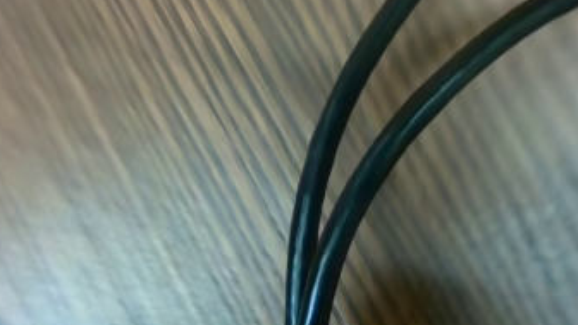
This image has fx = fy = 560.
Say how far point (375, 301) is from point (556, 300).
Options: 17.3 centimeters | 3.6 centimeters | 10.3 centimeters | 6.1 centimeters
3.6 centimeters
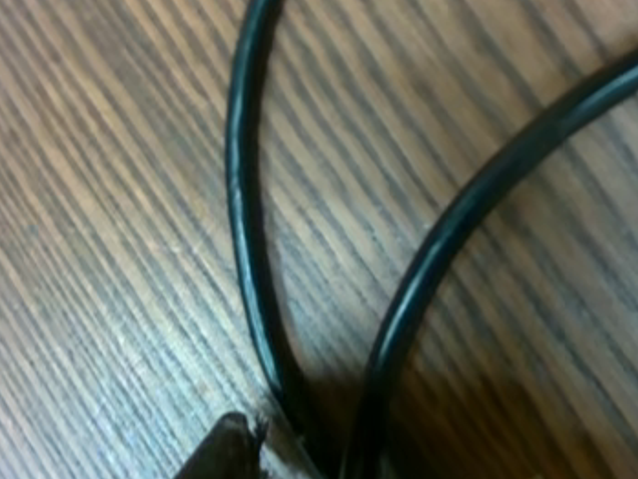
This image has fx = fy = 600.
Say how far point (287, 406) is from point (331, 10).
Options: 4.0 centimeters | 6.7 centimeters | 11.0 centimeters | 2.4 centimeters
6.7 centimeters
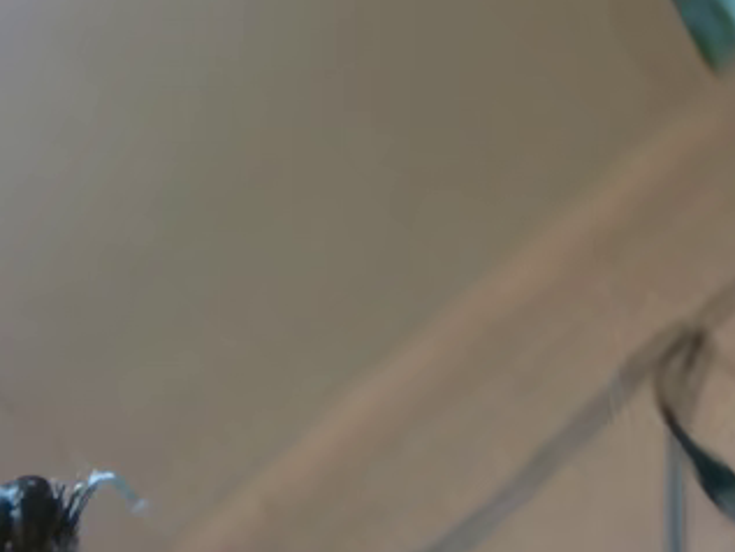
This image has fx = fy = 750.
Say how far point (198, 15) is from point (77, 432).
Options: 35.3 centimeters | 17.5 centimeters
35.3 centimeters
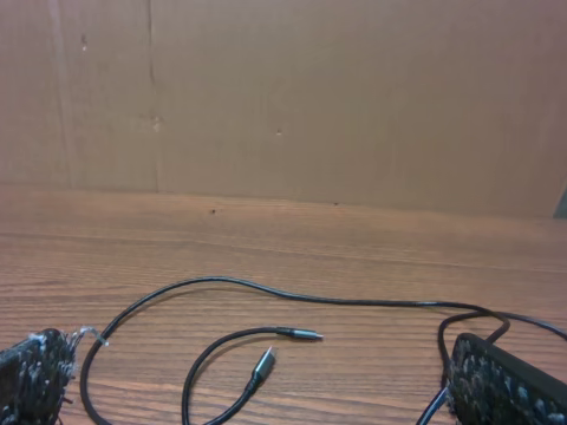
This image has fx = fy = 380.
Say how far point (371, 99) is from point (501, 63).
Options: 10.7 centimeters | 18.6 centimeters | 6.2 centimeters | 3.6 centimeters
18.6 centimeters
